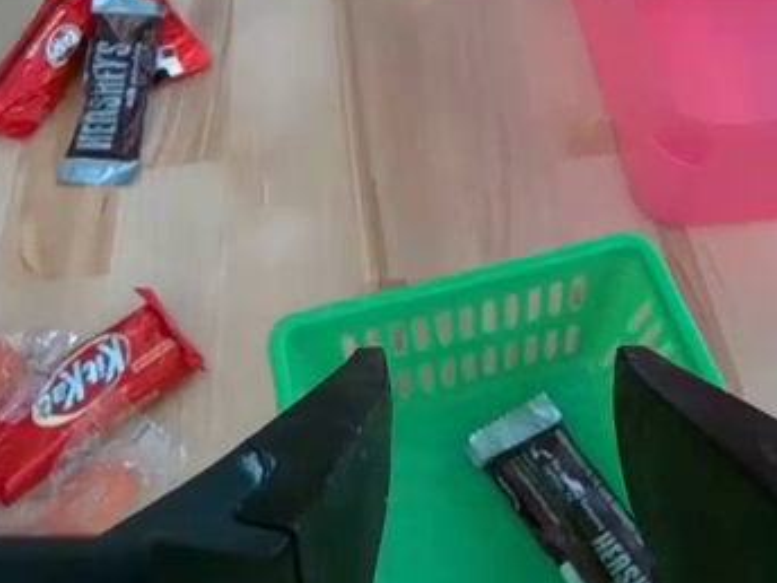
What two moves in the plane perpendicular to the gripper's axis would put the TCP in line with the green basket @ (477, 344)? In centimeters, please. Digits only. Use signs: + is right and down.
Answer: [-0.2, 4.8]
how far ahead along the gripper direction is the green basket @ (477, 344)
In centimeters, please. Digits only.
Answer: 11.0
